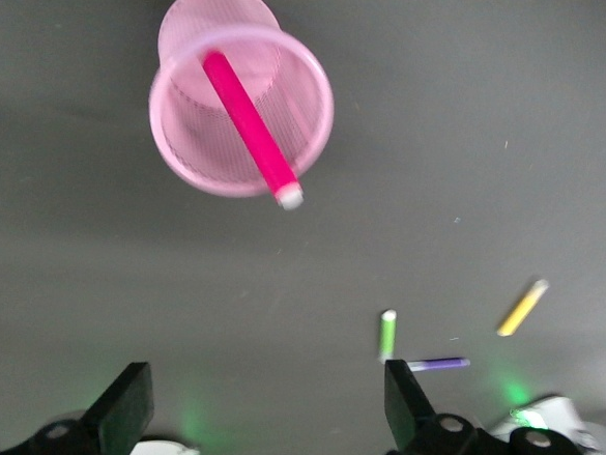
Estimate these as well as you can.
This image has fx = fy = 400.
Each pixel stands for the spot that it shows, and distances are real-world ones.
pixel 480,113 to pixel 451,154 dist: 4.3 cm
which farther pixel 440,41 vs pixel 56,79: pixel 440,41
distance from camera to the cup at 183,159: 21.3 cm
